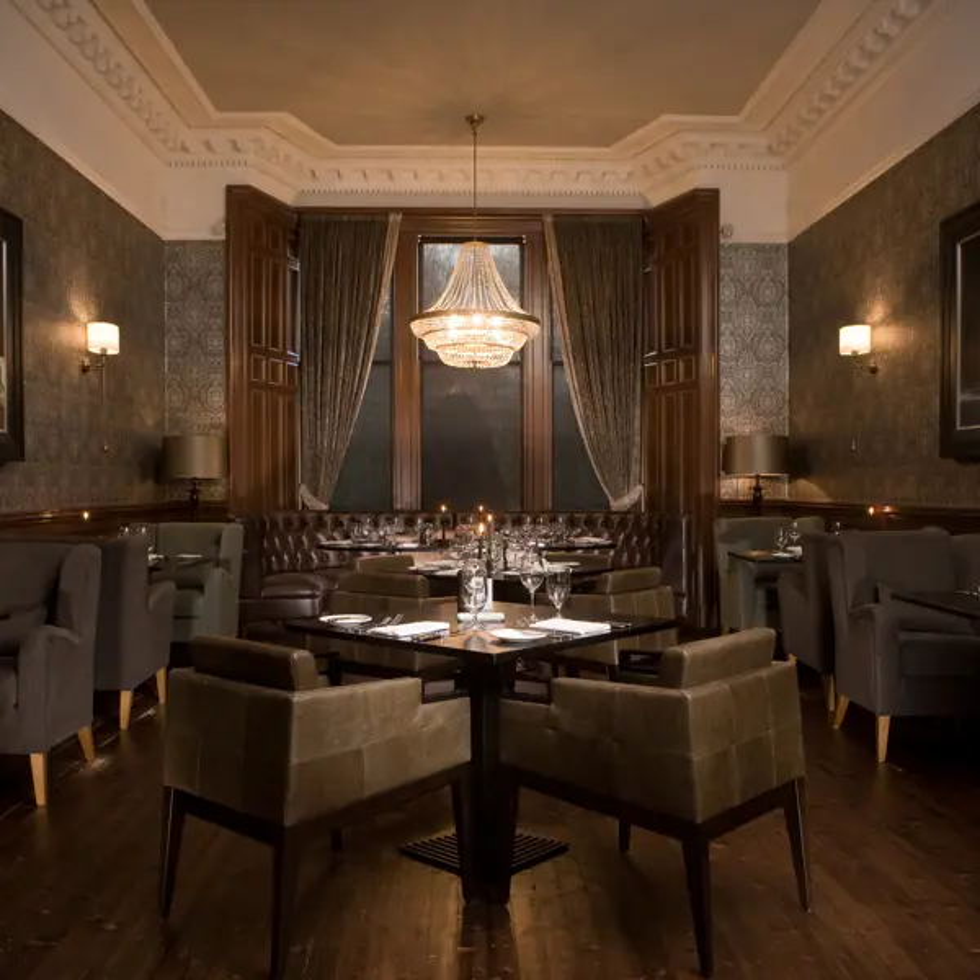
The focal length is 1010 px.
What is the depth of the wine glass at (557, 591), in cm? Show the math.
Endpoints: (559, 565), (559, 617)
Real size ≈ 17.9 cm
Size in pixels = 617 − 565 = 52 px
Distance = focal length × real size ÷ size in pixels = 1010 × 17.9 ÷ 52 = 347.7 cm
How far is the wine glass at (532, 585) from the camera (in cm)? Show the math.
Endpoints: (541, 560), (529, 619)
Real size ≈ 21.7 cm
Size in pixels = √((541 − 529)² + (619 − 560)²) = 60 px
Distance = focal length × real size ÷ size in pixels = 1010 × 21.7 ÷ 60 = 365.3 cm
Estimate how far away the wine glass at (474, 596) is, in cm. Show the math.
Endpoints: (474, 559), (472, 625)
Real size ≈ 23.1 cm
Size in pixels = √((474 − 472)² + (625 − 559)²) = 66 px
Distance = focal length × real size ÷ size in pixels = 1010 × 23.1 ÷ 66 = 353.5 cm
